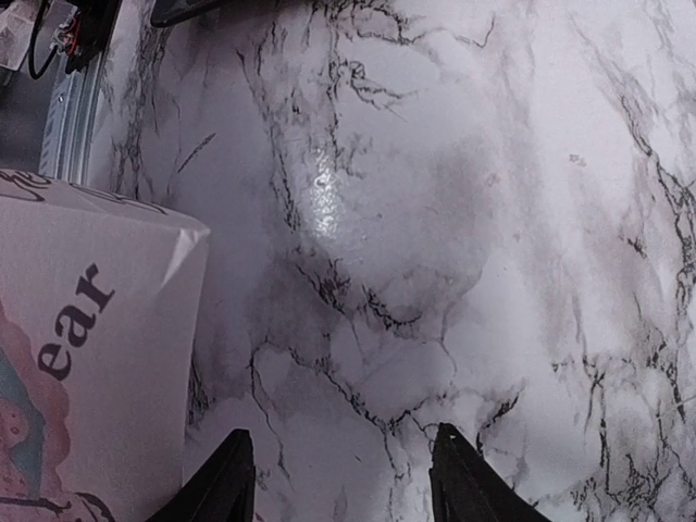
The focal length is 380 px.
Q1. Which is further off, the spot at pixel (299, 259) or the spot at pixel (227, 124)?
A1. the spot at pixel (227, 124)

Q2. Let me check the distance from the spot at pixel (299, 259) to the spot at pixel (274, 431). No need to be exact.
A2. 7 centimetres

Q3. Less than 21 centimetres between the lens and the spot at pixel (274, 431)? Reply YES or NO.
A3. YES

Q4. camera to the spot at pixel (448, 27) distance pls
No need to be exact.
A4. 12 centimetres

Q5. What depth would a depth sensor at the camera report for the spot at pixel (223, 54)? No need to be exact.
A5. 17 centimetres

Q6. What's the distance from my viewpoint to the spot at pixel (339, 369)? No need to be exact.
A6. 13 centimetres

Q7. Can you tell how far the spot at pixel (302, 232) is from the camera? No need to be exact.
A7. 14 centimetres

